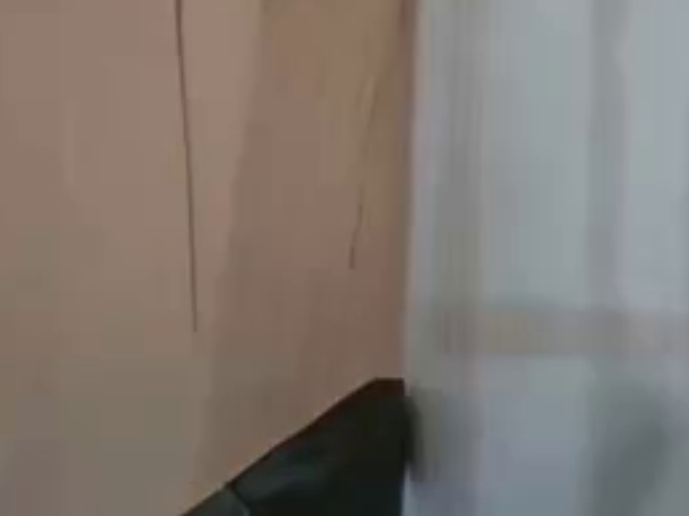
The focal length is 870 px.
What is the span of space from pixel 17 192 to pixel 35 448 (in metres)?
0.037

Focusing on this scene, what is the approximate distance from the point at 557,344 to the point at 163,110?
65 millimetres

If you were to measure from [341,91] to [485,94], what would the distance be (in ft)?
0.068

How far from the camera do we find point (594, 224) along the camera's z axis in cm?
12.1

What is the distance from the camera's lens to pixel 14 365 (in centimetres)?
13.2

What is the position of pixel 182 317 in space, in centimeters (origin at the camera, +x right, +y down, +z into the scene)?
(-2.3, 0.9, 13.1)

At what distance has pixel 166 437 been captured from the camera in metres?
0.132

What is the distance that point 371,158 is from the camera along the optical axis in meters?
0.126

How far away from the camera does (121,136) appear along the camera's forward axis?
0.128 m

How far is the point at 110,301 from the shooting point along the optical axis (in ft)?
0.432

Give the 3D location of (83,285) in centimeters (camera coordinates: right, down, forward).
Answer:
(-3.6, 0.4, 13.0)

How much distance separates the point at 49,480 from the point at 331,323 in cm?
4.7

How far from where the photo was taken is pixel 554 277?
0.121 m

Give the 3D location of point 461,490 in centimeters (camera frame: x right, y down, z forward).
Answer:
(1.6, 3.2, 11.9)

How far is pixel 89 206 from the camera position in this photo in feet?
0.417

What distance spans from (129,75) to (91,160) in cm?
1.3

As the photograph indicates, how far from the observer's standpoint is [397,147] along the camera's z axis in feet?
0.411
